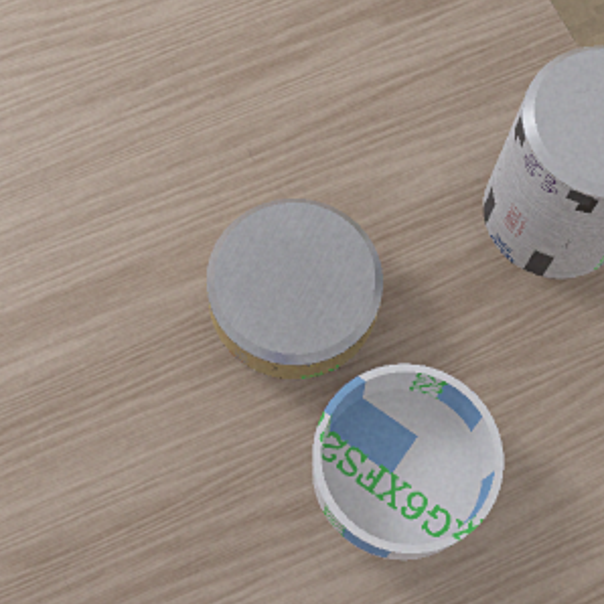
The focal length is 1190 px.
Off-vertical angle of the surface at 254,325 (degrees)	90
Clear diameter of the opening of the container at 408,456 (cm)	7.9
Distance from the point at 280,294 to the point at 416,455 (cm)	10.0
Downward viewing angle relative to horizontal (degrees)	71
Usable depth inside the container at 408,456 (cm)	2.9
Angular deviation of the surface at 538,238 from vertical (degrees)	0
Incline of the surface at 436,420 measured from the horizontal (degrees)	0
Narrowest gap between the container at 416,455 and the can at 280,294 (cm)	1.5
